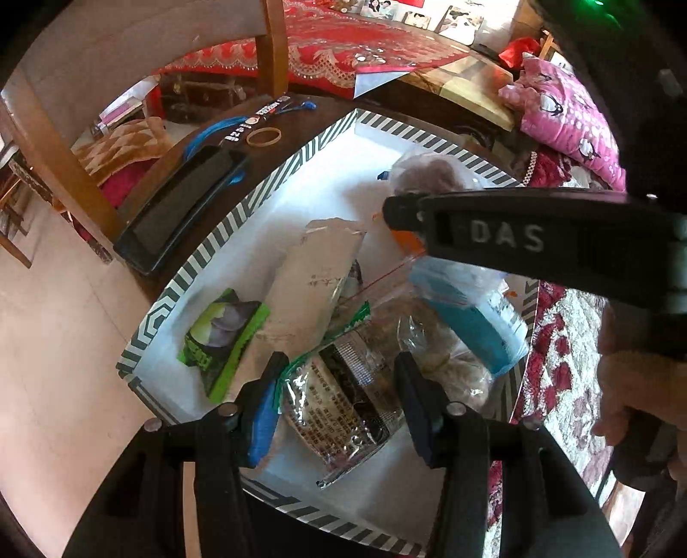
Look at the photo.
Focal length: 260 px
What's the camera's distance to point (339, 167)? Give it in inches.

9.6 in, roughly.

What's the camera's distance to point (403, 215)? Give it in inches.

5.0 in, roughly.

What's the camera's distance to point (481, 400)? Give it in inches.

5.2 in, roughly.

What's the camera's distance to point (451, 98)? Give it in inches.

15.4 in, roughly.

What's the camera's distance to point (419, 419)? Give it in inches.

3.1 in, roughly.

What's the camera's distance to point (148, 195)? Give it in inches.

8.5 in, roughly.

